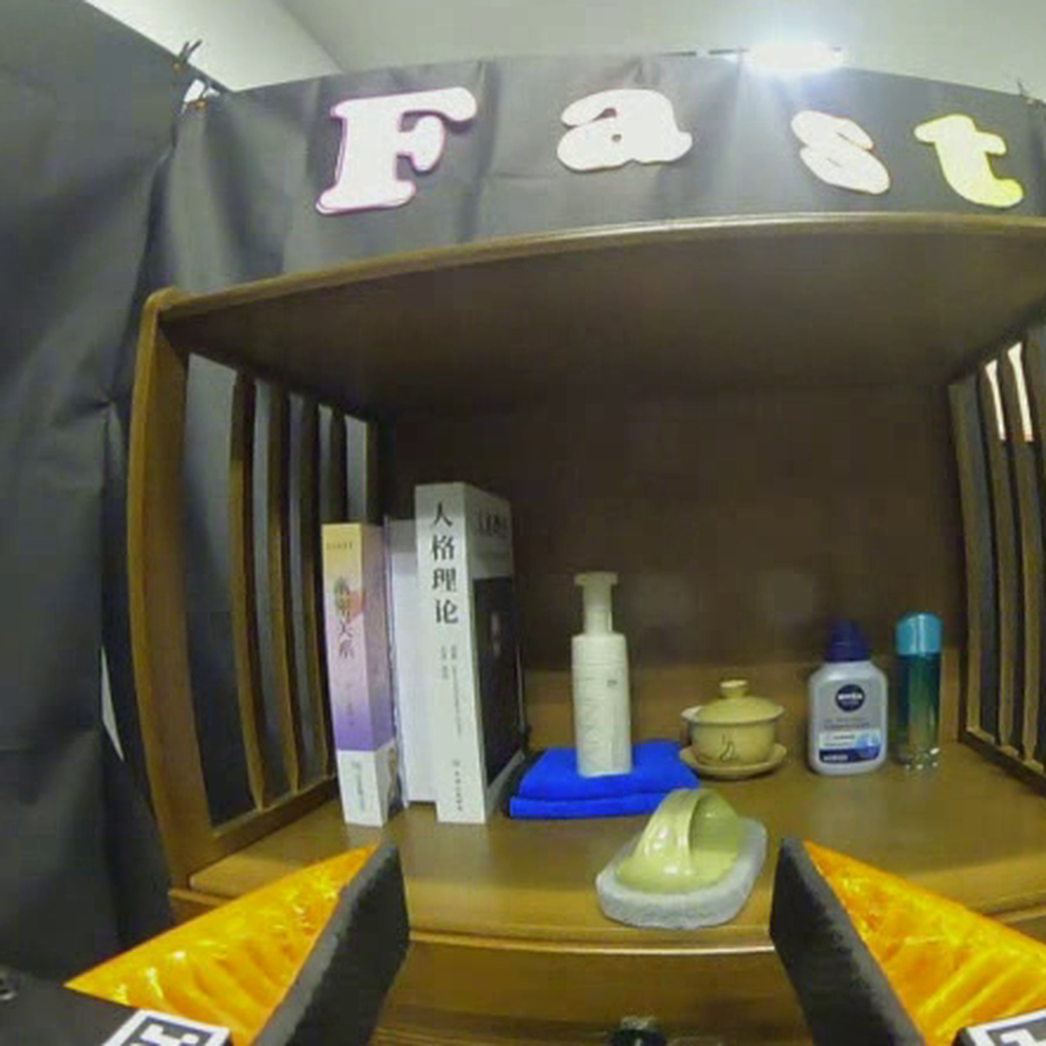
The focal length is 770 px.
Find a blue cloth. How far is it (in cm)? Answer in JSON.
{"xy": [558, 796], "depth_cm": 51.5}
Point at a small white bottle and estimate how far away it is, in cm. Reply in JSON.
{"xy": [600, 650], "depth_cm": 58.5}
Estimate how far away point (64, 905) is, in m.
0.68
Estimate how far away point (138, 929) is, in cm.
77.9
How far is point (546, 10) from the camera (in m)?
1.85
